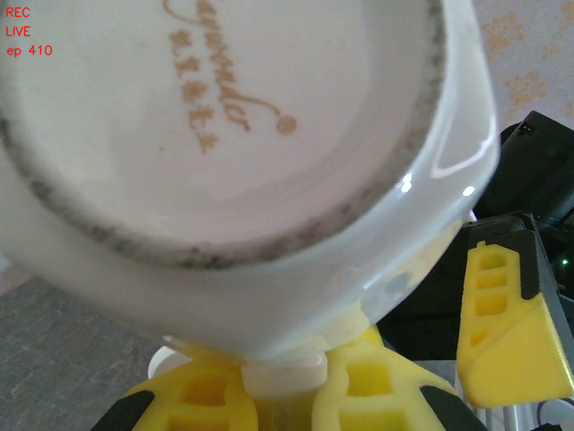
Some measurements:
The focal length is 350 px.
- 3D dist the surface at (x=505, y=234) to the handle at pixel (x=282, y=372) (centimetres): 13
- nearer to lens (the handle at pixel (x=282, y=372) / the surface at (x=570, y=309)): handle at pixel (x=282, y=372)
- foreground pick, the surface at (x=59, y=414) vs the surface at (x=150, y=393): surface at (x=150, y=393)
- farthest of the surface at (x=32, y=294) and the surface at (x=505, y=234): surface at (x=32, y=294)
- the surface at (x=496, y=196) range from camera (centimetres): 23
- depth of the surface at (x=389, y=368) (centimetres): 7
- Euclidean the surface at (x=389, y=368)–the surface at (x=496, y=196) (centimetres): 20
